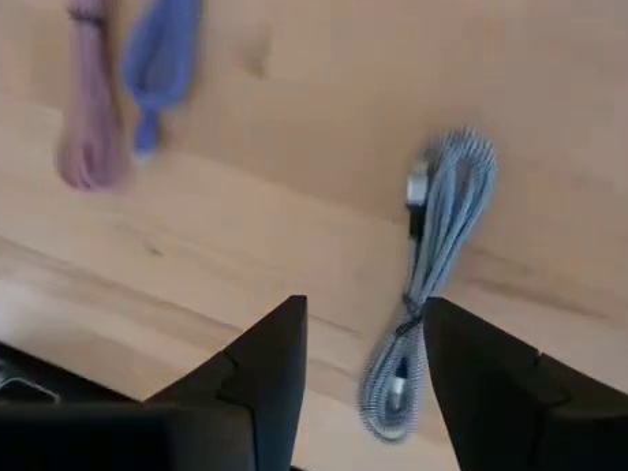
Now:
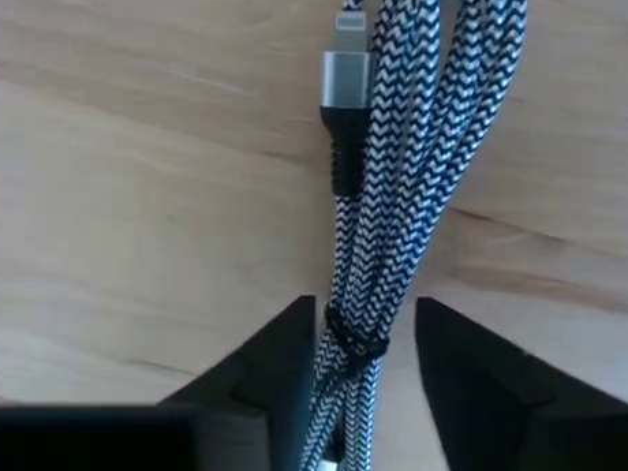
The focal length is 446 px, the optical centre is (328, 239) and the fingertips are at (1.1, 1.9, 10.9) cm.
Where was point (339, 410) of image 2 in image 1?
[406, 345]
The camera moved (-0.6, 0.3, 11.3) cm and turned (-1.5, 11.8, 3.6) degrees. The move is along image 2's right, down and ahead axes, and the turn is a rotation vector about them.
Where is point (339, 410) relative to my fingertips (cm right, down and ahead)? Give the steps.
In image 1: (406, 345)
Lens distortion: small
Corrected for the turn = (406, 345) rotated by (1.5, -11.8, -3.6) degrees = (319, 329)
Parallax in y = 329 - 410 = -81 px
Pixels from centre = 329 - 239 = 90 px
Depth = (focal length · move down - pixels from centre · move ahead) / parallax = (446 · 0.3 - 90 · 11.3) / (-81) = (133.8 - 1017) / (-81) = -883.2 / (-81) = 10.9 cm
Right of the camera = (x - centre x) · depth / focal length = (339 - 328) · 10.9 / 446 = 0.3 cm
Down from the camera = (y - centre y) · depth / focal length = (410 - 239) · 10.9 / 446 = 4.2 cm
From the fingertips = (right, down, depth) - fingertips = (0.3, 4.2, 10.9) - (1.1, 1.9, 10.9) = (-0.8, 2.3, 0.0) cm
Between the fingers? no
